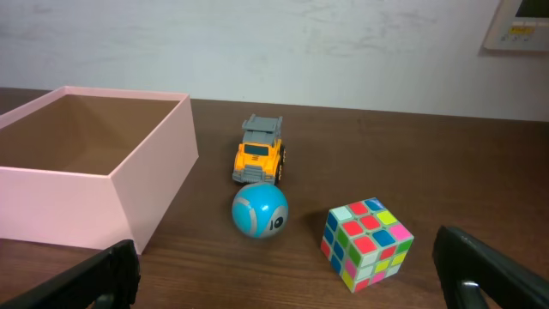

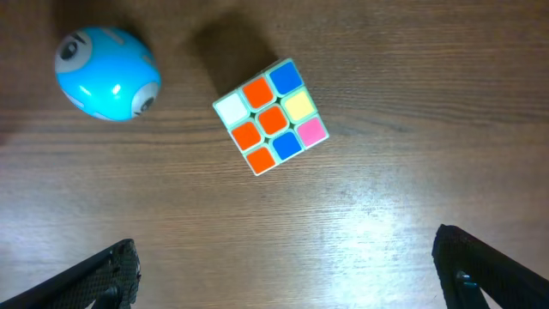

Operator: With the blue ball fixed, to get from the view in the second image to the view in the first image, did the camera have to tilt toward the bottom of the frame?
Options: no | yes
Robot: no
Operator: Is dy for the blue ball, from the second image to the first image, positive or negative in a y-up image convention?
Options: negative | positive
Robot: negative
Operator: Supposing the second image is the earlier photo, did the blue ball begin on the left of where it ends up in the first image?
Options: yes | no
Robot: yes
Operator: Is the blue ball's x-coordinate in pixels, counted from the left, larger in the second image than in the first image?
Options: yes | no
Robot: no
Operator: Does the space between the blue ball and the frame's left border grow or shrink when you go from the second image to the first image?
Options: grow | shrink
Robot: grow
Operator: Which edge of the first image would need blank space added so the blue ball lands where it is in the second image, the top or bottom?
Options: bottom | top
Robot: bottom
